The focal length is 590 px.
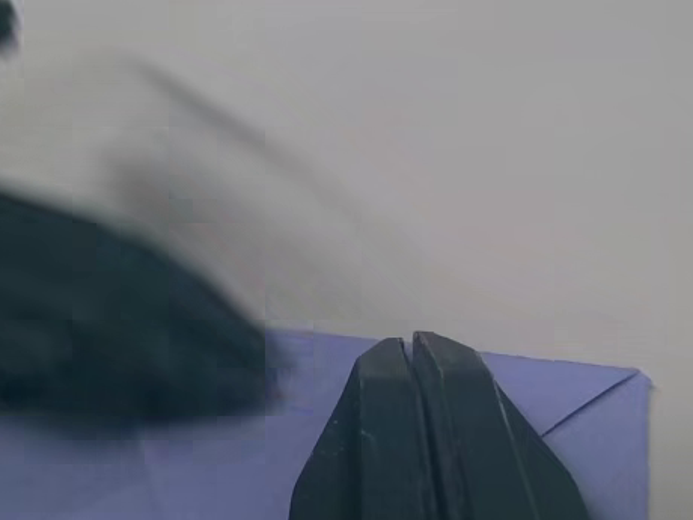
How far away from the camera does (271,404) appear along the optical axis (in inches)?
3.98

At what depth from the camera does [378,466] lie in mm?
62

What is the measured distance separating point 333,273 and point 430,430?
2.29 inches

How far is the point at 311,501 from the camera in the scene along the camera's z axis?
0.063m

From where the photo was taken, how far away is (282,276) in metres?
0.123

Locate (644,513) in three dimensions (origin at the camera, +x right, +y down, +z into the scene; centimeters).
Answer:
(4.2, 3.6, 7.9)

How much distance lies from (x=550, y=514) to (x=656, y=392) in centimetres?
4.2

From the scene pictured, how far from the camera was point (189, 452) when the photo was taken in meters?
0.098

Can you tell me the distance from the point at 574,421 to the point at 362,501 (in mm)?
41

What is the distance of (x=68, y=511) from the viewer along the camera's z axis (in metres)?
0.098

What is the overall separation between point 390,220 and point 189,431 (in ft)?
0.193

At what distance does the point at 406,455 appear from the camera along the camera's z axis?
0.207 ft

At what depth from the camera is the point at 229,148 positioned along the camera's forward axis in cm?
15.6

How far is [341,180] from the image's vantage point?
138 millimetres

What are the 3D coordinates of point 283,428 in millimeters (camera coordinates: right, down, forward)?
(-10, 28, 98)

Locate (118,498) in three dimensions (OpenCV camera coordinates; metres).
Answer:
(-0.038, 0.040, 0.097)

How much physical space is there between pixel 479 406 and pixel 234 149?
0.108m

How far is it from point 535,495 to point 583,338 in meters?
0.043
